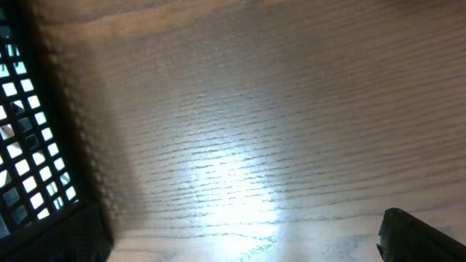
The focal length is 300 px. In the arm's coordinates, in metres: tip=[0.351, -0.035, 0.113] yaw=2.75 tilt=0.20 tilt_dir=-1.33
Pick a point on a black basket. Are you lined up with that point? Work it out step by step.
Black basket: at (22, 213)
Where the gripper would land: (259, 120)
Gap right in the image: about -0.141 m
Gap up in the image: about -0.046 m
Image right, in the arm's axes = (cos(yaw), sin(yaw)) = (cos(2.75), sin(2.75)) = (-0.924, 0.382)
Image up, in the arm's axes = (-sin(yaw), cos(yaw)) = (-0.382, -0.924)
Move = gap right * image right + gap up * image up = -0.141 * (-0.924, 0.382) + (-0.046) * (-0.382, -0.924) = (0.148, -0.011) m
New position = tip + move = (0.351, -0.035) + (0.148, -0.011) = (0.499, -0.046) m
Length of the move = sqrt(0.148^2 + (-0.011)^2) = 0.148 m
Lined up (within 0.02 m)? 0.148 >= 0.02, so no
